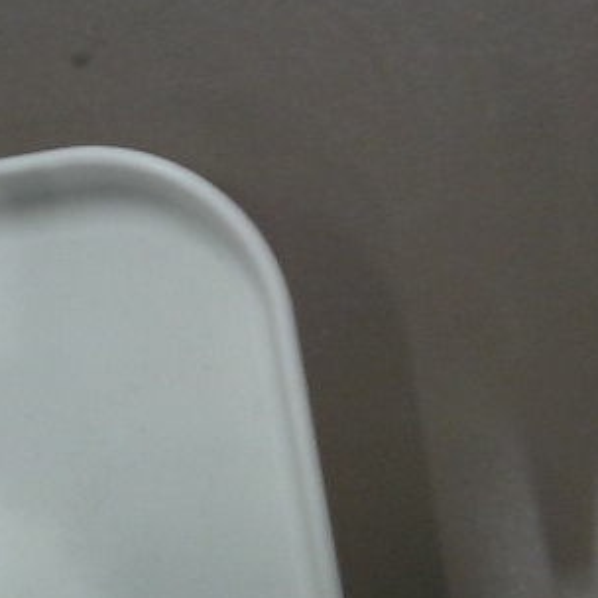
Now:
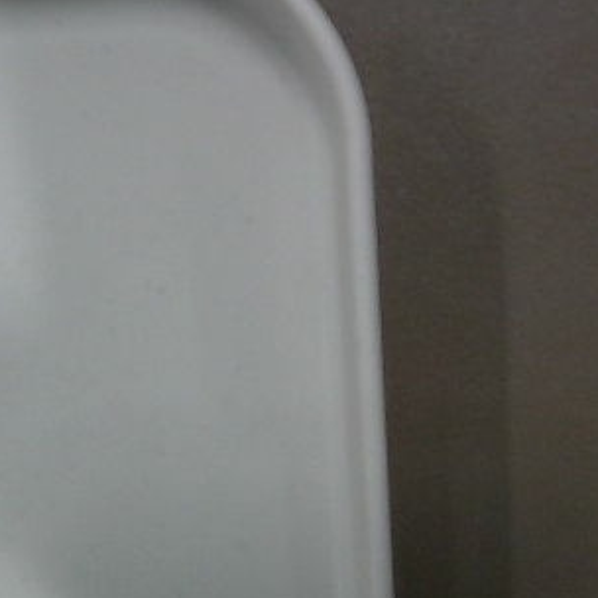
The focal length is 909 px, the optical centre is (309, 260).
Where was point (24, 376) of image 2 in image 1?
[36, 510]
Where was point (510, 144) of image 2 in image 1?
[406, 288]
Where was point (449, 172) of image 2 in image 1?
[360, 313]
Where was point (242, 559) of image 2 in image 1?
out of view
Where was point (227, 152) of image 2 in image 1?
[182, 315]
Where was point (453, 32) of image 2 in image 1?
[350, 206]
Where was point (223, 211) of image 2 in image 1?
[184, 362]
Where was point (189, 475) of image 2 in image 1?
[179, 576]
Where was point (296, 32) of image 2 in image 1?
[226, 217]
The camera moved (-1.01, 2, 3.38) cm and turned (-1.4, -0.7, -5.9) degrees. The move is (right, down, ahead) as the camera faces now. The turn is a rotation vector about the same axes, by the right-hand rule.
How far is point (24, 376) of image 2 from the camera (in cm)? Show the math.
Same point in image 1: (36, 510)
Lens distortion: small
With the camera's turn undone = (36, 510) rotated by (1.4, 0.7, 5.9) degrees = (27, 457)
Parallax in y = 457 − 376 = 81 px
Pixels from centre = 457 − 260 = 197 px
Depth = (focal length × move down − pixels from centre × move ahead) / parallax = (909 × 2 − 197 × 3.38) / 81 = (1818 − 665.86) / 81 = 1152.14 / 81 = 14.2 cm
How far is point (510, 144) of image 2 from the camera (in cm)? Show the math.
Same point in image 1: (406, 288)
Lens distortion: small
With the camera's turn undone = (406, 288) rotated by (1.4, 0.7, 5.9) degrees = (415, 276)
Parallax in y = 276 − 144 = 132 px
Pixels from centre = 276 − 260 = 16 px
Depth = (focal length × move down − pixels from centre × move ahead) / parallax = (909 × 2 − 16 × 3.38) / 132 = (1818 − 54.08) / 132 = 1763.92 / 132 = 13.4 cm
